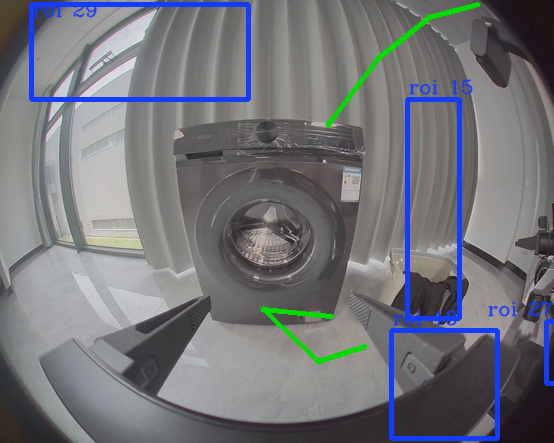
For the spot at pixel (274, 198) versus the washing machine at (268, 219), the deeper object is the washing machine at (268, 219).
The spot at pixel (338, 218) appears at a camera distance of 0.42 metres.
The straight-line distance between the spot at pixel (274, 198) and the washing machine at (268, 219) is 0.12 metres.
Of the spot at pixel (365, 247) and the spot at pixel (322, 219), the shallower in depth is the spot at pixel (322, 219).
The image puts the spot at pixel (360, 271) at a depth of 1.01 metres.
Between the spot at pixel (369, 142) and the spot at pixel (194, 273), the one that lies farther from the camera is the spot at pixel (194, 273).
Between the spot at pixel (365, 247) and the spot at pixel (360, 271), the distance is 0.19 metres.
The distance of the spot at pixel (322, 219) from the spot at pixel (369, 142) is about 0.80 metres.
